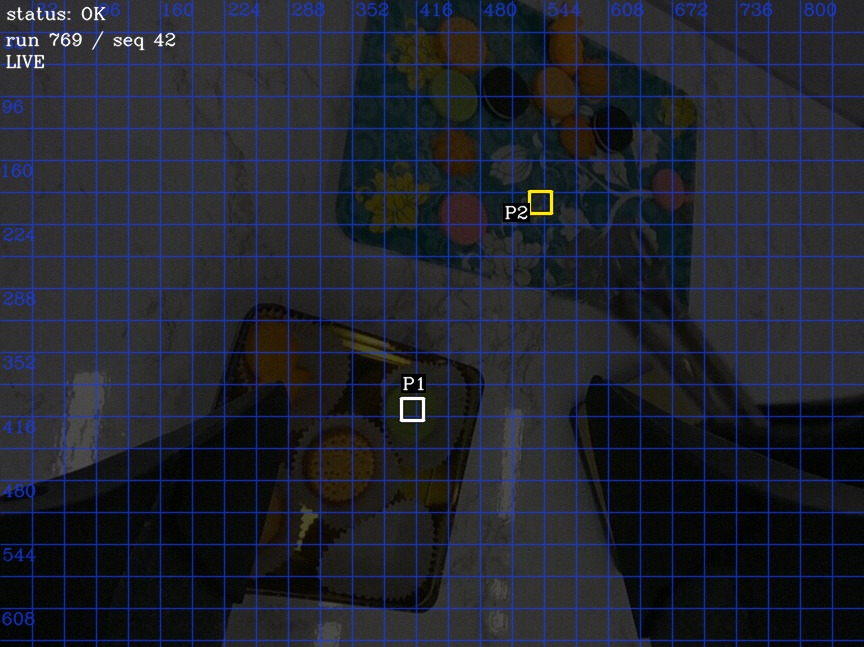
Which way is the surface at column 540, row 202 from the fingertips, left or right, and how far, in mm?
95 millimeters right
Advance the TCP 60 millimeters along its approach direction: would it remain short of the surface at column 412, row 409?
yes
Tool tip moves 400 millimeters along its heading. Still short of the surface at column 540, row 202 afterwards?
no
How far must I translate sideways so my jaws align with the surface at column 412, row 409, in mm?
19 millimeters left
